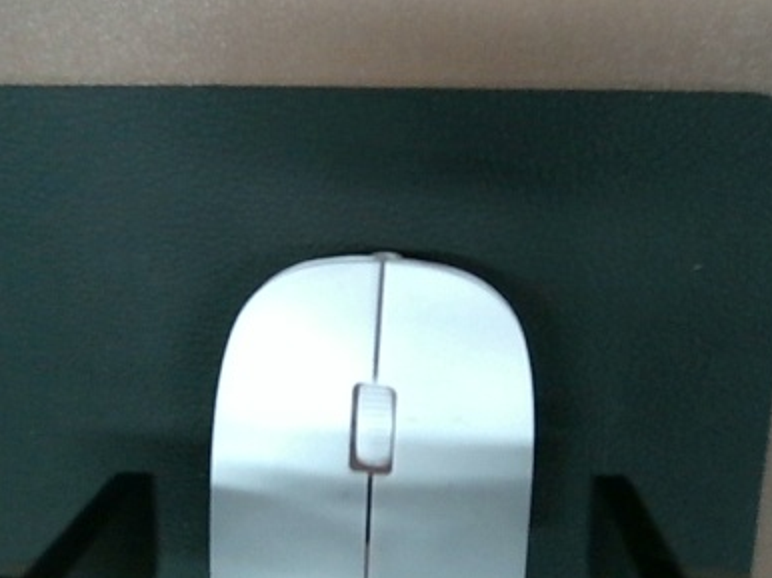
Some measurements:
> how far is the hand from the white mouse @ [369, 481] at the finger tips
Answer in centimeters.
2.9 cm
